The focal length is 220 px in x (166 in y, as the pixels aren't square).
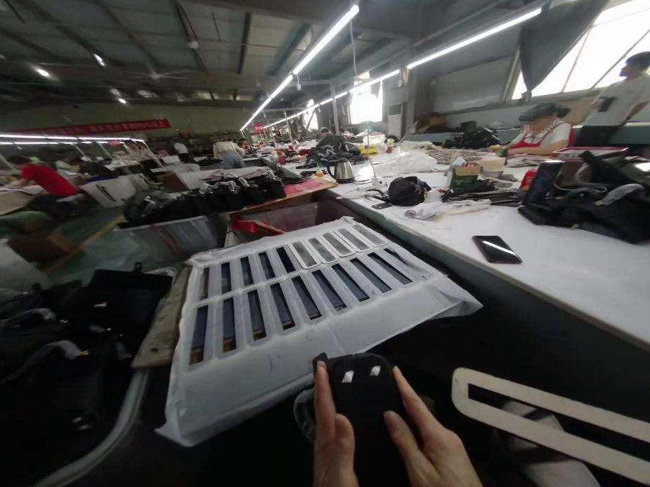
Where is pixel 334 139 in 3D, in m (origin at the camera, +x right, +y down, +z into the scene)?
(0.125, -1.643, 2.495)

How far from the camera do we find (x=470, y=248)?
63.2 cm

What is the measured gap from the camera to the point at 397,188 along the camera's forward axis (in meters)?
1.02

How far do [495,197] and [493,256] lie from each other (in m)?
0.53

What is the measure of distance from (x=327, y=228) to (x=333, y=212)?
1.900ft

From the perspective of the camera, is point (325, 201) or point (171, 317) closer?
point (171, 317)

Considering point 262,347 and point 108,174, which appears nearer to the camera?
point 262,347

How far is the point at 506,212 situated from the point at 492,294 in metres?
0.50

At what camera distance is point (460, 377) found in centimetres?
32.2

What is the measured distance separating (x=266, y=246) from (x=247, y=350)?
21.63 inches

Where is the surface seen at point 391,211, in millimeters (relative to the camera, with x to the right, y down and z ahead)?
(302, -195, 953)

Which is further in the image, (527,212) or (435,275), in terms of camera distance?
(527,212)

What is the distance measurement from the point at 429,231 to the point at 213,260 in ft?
2.86

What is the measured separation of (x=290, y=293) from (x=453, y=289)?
1.599 feet

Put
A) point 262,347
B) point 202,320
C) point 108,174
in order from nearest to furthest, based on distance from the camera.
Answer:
point 262,347 → point 202,320 → point 108,174

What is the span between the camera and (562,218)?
2.241 feet

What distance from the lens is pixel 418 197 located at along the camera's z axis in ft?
3.12

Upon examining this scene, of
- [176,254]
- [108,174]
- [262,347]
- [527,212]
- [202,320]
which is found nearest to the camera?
[262,347]

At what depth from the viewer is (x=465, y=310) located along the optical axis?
0.57 m

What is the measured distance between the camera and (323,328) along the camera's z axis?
57.3 centimetres

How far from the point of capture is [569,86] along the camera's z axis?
276.2 cm

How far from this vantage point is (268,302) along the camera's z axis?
2.260 feet

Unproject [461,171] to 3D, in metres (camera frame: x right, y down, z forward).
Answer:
(0.669, -0.468, 1.000)
